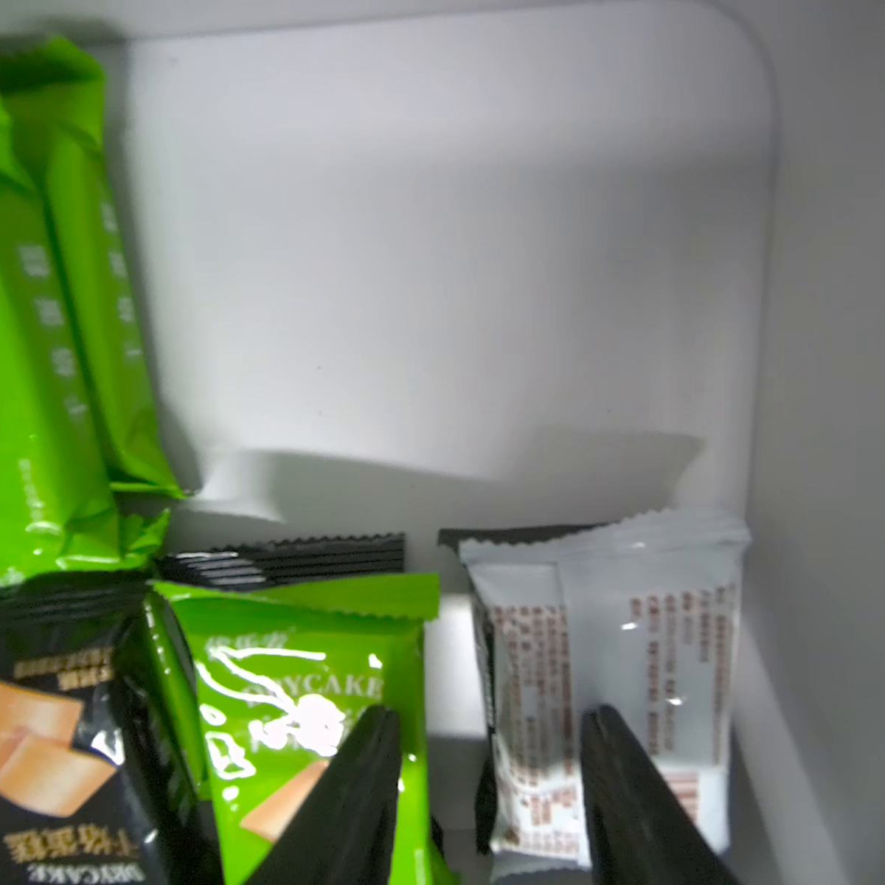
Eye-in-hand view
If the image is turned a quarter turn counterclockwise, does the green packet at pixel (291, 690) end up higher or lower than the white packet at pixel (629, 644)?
lower
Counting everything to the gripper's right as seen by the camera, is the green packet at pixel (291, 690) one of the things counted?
no
